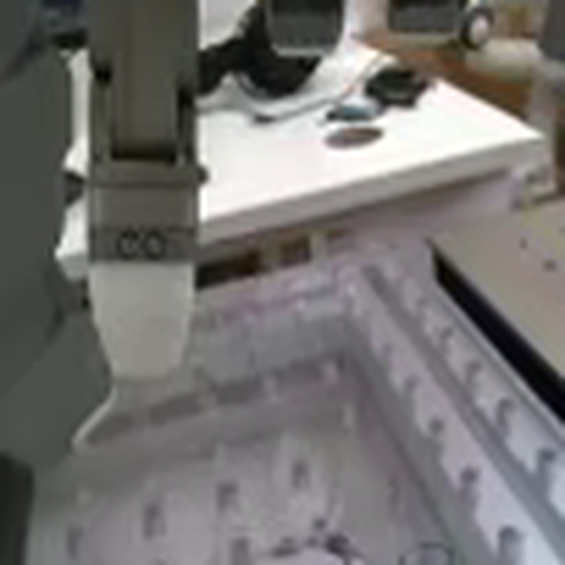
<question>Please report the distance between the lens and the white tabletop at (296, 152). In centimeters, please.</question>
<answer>76.2 centimeters</answer>
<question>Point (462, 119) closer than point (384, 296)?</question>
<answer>no</answer>
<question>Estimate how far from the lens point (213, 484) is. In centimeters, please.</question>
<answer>25.1 centimeters</answer>
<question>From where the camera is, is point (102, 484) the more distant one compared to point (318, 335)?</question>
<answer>no</answer>
